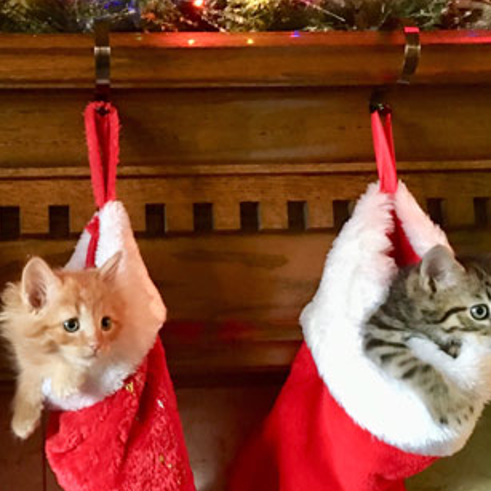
* **the point at (264,255) depth from viewpoint:** 88.4 centimeters
* **distance from the white fur trim at (352,311) to the red christmas stocking at (355,432):** 8.8 centimeters
* **camera-to-red ribbon hanger at (101,162) distance:** 83.4 centimeters
